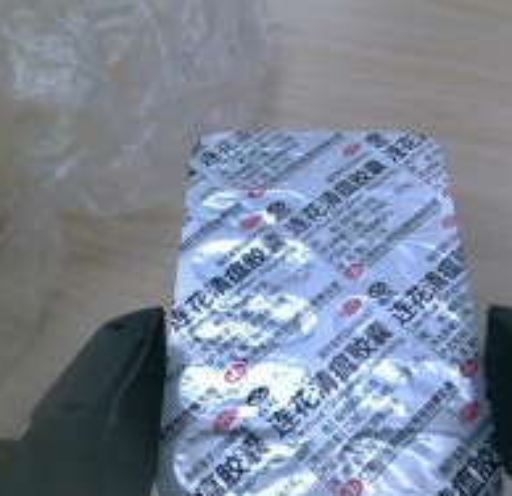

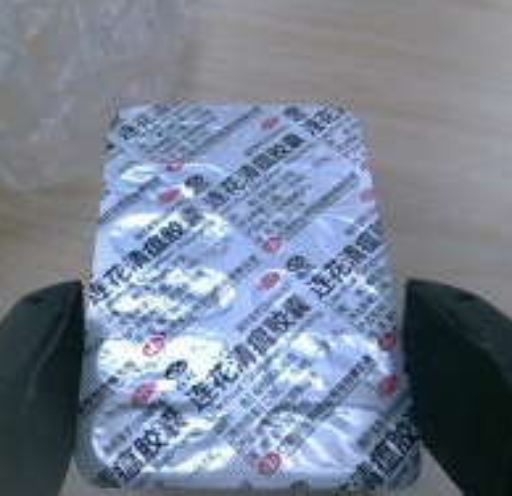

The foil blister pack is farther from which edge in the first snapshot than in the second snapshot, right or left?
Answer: left
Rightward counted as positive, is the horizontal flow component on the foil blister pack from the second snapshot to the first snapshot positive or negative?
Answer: positive
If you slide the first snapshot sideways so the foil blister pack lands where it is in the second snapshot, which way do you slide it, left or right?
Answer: left
